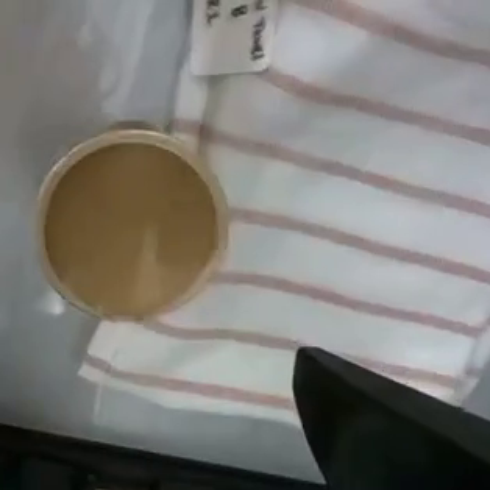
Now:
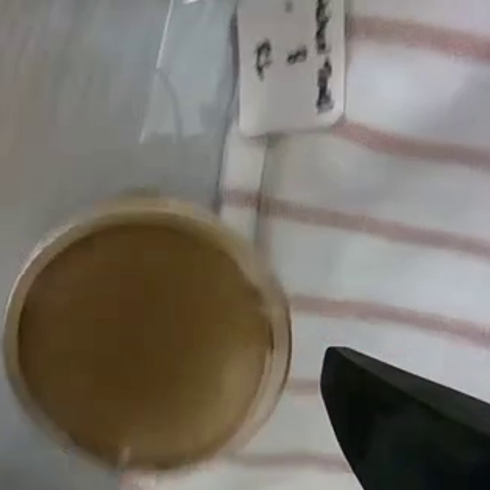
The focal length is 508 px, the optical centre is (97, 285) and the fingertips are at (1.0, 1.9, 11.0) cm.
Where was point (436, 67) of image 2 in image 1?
[343, 32]
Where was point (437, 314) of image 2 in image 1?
[330, 226]
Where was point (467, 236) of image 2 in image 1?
[353, 166]
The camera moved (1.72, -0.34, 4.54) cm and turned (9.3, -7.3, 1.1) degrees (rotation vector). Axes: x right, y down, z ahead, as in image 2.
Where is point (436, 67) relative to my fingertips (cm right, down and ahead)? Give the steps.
Match in image 1: (343, 32)
Lens distortion: small
Corrected for the turn = (343, 32) rotated by (-9.3, 7.3, -1.1) degrees = (404, 109)
Disparity in y = 109 - 67 = 42 px
Pixels from centre = 109 - 285 = -176 px
Depth = (focal length × move down - pixels from centre × move ahead) / disparity = (508 × (-0.34) - (-176) × 4.54) / 42 = (-172.72 - (-799.04)) / 42 = 626.32 / 42 = 14.9 cm
Right of the camera ≈ 10.1 cm
Down from the camera ≈ -6.5 cm
From the fingertips = (right, down, depth) - fingertips = (10.1, -6.5, 14.9) - (1.0, 1.9, 11.0) = (9.1, -8.4, 3.9) cm
Between the fingers? no
